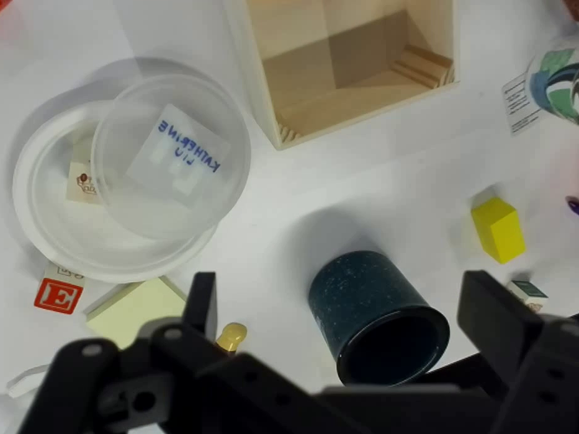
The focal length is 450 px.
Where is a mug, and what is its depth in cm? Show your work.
Position in the image: (360, 291)
Edges: (324, 339), (422, 298)
Size in the image = √((422 - 324)² + (339 - 298)²) = 106 px
Actual size ≈ 9.2 cm
Distance = focal length × actual size / size in the image = 450 × 9.2 / 106 = 39.1 cm
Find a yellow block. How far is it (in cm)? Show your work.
Position in the image: (499, 230)
Edges: (489, 200), (510, 260)
Size in the image = √((510 - 489)² + (260 - 200)²) = 64 px
Actual size ≈ 6.8 cm
Distance = focal length × actual size / size in the image = 450 × 6.8 / 64 = 47.8 cm
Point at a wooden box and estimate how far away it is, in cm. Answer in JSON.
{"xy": [357, 61], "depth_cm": 34.6}
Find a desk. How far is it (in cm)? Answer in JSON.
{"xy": [400, 193], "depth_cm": 43.2}
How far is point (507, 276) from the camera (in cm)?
53.2
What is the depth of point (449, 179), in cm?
43.9
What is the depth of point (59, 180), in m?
0.337
